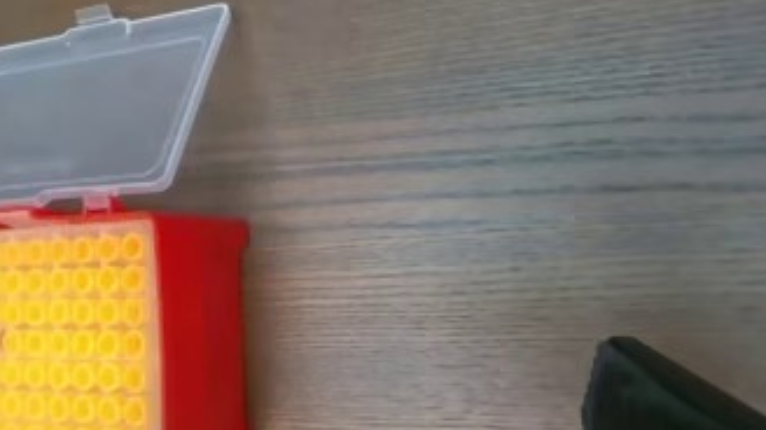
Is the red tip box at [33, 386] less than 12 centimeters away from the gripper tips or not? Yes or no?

No.

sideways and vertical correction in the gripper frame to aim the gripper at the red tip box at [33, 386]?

7.4 centimeters to the left; 10.9 centimeters down.

